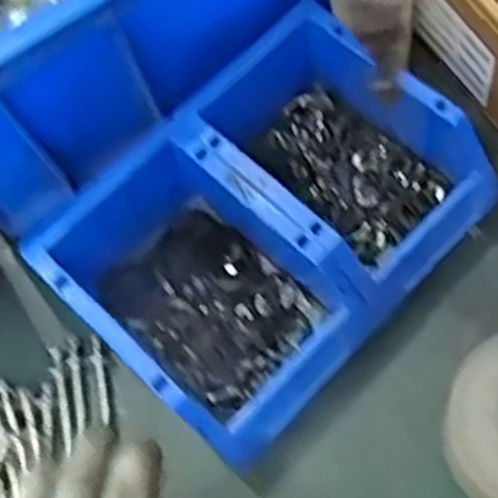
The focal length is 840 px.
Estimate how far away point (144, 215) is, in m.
0.419
